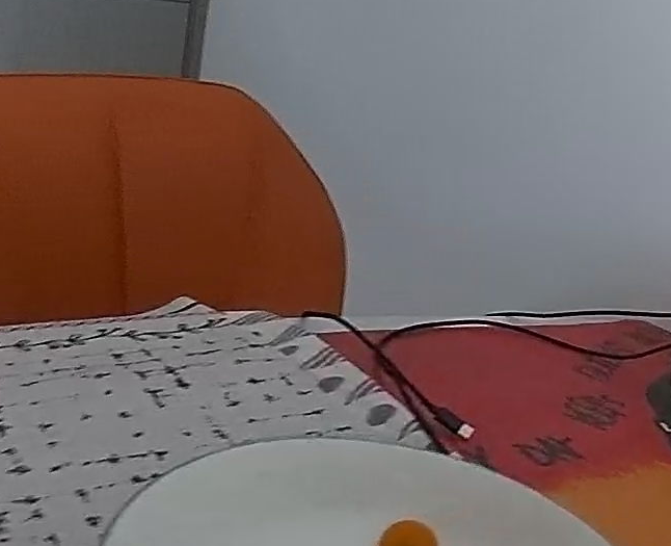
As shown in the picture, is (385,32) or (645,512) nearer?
(645,512)

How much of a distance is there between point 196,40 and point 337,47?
0.528 m

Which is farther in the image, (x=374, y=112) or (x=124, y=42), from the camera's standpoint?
(x=124, y=42)

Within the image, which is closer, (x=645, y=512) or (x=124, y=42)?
(x=645, y=512)

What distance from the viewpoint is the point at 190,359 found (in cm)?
46.0

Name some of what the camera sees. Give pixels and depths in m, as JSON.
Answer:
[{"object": "plate", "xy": [278, 502], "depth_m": 0.301}]

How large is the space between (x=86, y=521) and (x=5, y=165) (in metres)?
0.471

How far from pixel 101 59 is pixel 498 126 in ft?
3.186

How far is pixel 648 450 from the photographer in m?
0.496

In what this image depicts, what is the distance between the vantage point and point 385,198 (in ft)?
4.141

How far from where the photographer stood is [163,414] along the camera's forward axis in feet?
1.307

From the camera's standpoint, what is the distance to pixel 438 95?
115.3 centimetres

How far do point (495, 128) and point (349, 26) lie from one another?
15.58 inches

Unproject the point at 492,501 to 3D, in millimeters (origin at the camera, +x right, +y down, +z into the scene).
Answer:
(69, 95, 317)

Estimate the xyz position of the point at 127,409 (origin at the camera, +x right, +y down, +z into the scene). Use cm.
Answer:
(-11.0, 7.0, 39.3)

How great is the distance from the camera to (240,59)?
5.315 feet

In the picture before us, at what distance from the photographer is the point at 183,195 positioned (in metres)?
0.820

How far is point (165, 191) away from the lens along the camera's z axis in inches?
31.99
